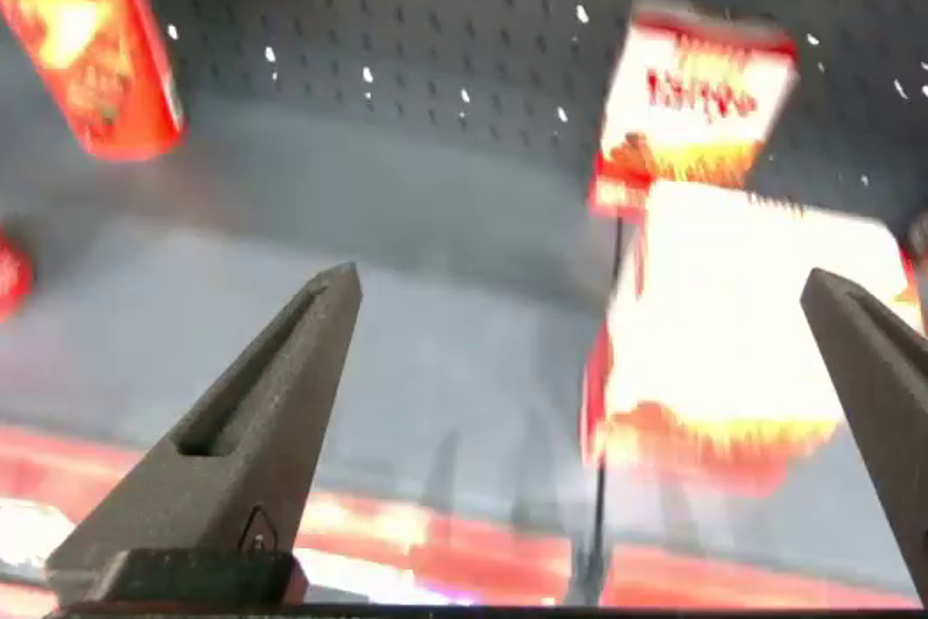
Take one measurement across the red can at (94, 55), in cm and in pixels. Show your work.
Actual size ≈ 8.2 cm
Opposite edges: (46, 85), (154, 19)
Size in pixels = √((154 − 46)² + (85 − 19)²) = 127 px
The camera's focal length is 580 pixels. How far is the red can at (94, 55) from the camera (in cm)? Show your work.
Depth = focal length × actual size ÷ size in pixels = 580 × 8.2 ÷ 127 = 37.4 cm
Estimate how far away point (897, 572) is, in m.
0.291
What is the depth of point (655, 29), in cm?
37.3
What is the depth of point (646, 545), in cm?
28.5
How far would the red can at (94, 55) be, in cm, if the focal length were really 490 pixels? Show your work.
Depth = focal length × actual size ÷ size in pixels = 490 × 8.2 ÷ 127 = 31.6 cm
